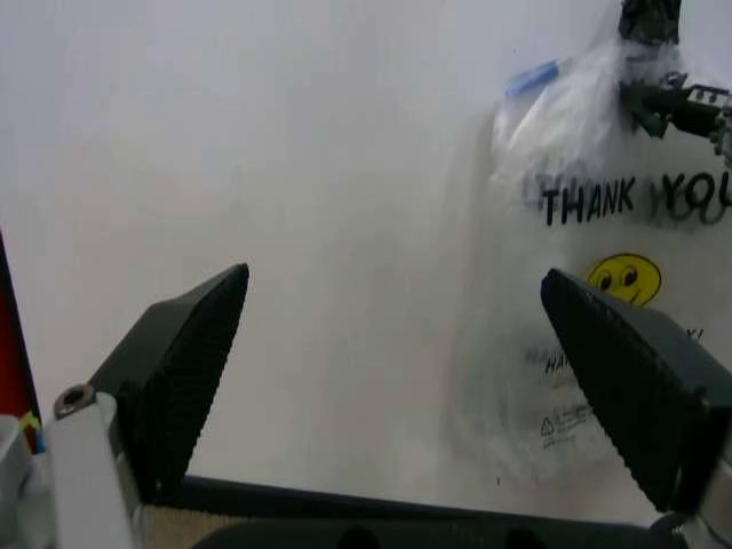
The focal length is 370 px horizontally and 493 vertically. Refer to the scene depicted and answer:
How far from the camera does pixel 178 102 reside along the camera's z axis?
463 millimetres

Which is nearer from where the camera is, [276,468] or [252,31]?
[252,31]

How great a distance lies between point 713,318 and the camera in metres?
0.460

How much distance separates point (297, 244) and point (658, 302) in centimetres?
45.6

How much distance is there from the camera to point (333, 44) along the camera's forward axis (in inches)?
17.20

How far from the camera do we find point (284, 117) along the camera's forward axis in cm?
46.0

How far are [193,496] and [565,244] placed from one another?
0.617 m

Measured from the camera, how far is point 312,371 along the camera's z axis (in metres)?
0.544

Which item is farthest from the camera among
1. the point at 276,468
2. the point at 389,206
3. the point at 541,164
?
the point at 276,468

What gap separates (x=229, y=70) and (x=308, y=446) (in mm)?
413

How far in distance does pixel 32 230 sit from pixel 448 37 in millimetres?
591

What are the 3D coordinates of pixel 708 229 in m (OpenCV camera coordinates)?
(0.401, -0.043, 0.429)

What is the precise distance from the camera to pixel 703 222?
0.428 m

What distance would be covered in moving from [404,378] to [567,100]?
33.0cm

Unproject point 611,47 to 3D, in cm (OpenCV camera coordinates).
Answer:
(26.6, -18.6, 39.6)

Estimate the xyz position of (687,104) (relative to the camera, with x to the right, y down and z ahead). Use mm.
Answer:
(342, -137, 389)

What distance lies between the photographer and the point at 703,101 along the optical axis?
0.398m

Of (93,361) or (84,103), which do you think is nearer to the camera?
(84,103)

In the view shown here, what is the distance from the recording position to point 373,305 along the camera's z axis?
0.514 m

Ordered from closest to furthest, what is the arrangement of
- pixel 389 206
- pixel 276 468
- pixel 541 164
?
1. pixel 541 164
2. pixel 389 206
3. pixel 276 468

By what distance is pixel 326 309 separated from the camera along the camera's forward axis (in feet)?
1.702

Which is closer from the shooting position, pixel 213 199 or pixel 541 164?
pixel 541 164

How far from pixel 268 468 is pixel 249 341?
16.8 centimetres
